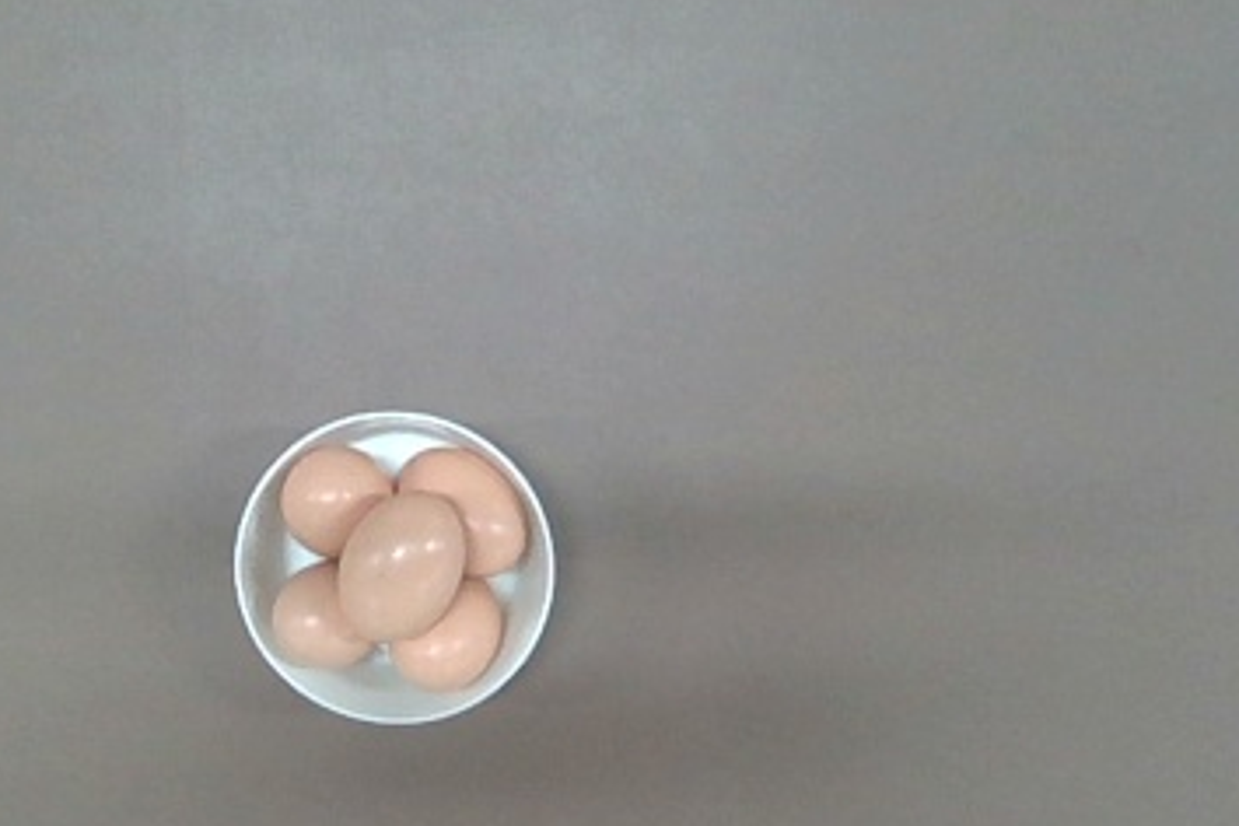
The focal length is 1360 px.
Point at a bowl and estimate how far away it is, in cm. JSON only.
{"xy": [369, 691], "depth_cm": 52.2}
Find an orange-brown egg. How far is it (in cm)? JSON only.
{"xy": [446, 656], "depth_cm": 50.8}
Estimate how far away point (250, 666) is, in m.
0.564
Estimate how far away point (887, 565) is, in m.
0.550
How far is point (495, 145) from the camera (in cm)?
52.3
